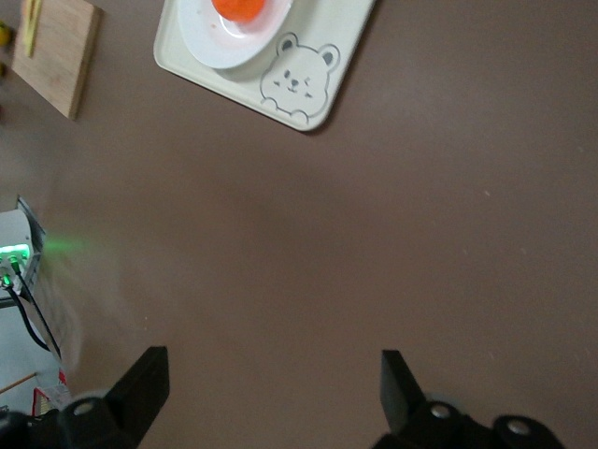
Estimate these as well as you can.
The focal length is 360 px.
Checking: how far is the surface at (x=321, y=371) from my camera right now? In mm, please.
472 millimetres.
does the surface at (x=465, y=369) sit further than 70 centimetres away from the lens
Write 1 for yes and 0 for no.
0
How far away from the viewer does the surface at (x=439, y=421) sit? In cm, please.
10.0 centimetres.
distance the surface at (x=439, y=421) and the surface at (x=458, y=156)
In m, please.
0.329 metres.
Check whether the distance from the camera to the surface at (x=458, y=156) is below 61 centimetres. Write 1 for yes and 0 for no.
1
